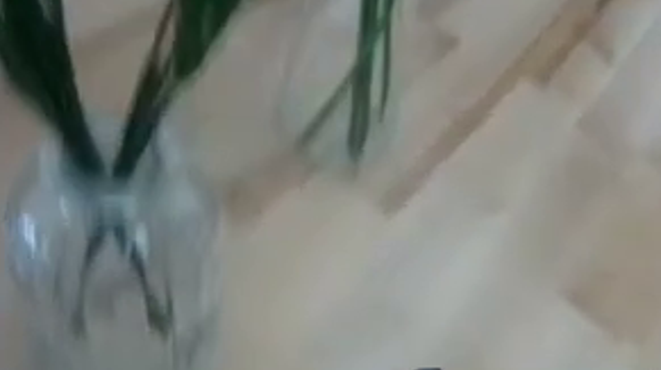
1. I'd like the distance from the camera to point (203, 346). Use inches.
11.2 in from the camera.
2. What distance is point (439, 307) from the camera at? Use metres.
It's 0.314 m away.
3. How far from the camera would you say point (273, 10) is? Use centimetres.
44.7 cm from the camera.
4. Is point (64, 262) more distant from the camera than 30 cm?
No.
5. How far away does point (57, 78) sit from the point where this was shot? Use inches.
It's roughly 7.6 in from the lens.
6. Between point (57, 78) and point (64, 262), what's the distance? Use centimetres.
About 4.9 cm apart.
